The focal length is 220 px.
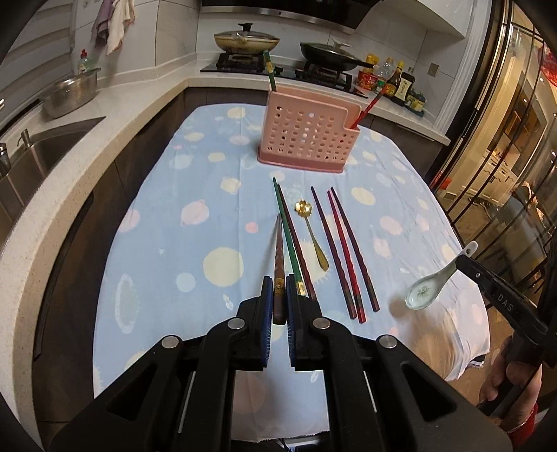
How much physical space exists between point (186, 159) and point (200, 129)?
5.27 inches

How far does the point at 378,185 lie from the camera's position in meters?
0.444

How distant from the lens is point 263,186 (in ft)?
1.189

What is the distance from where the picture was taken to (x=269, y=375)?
184 millimetres

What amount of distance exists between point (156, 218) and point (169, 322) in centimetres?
15.5

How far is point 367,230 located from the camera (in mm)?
346

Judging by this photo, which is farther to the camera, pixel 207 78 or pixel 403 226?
pixel 207 78

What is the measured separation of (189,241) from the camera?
0.884 ft

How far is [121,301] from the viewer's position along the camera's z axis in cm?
19.5

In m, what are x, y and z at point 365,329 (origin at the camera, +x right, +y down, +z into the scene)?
(0.109, 0.130, 0.234)

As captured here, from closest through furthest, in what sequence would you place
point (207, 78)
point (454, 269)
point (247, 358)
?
point (247, 358), point (454, 269), point (207, 78)

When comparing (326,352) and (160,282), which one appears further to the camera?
(160,282)

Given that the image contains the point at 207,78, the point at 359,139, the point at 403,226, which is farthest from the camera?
the point at 207,78

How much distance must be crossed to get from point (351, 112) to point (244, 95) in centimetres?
51.7

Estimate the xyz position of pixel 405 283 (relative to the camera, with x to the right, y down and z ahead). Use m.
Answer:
(0.201, 0.090, 0.290)

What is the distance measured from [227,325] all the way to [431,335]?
12.72 inches

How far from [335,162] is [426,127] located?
0.843 metres

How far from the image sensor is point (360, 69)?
105.8 centimetres

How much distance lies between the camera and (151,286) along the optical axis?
0.218 meters

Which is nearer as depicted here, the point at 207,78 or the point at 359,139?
the point at 359,139

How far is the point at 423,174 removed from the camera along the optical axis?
1066mm

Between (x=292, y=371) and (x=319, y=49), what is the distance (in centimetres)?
111.7

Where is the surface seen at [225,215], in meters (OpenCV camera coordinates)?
(-0.077, -0.016, 0.309)
